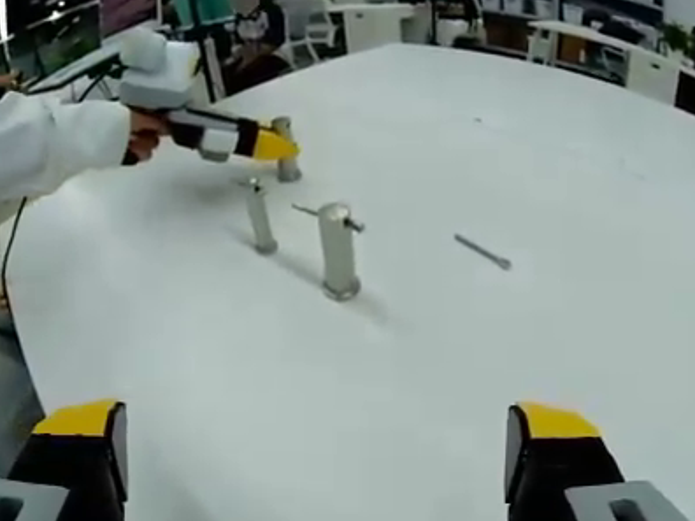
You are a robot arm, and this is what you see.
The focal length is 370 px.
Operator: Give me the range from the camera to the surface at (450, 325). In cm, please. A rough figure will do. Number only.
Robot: 23
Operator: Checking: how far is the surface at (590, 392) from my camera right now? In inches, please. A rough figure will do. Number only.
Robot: 7
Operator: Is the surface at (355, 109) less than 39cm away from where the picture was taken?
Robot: no
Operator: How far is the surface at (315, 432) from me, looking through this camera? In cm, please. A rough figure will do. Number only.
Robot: 18
